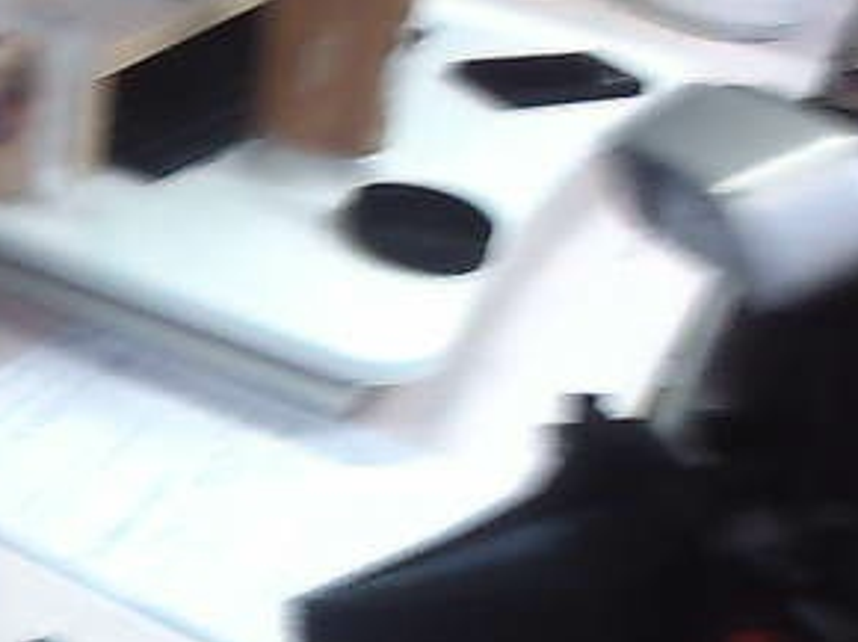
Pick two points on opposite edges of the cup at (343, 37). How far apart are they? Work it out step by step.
True span: about 8.3 cm
Edge pixels: (266, 20), (394, 48)
Apparent span = sqrt((394 - 266)^2 + (48 - 20)^2) = 131 px
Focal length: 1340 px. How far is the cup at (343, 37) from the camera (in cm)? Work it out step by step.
Distance from the camera = focal length * true span / apparent span = 1340 * 8.3 / 131 = 84.9 cm
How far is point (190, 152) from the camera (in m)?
0.893
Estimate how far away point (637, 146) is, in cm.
24.9
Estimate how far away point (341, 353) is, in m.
0.724
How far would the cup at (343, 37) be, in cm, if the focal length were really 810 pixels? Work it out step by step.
Distance from the camera = focal length * true span / apparent span = 810 * 8.3 / 131 = 51.3 cm
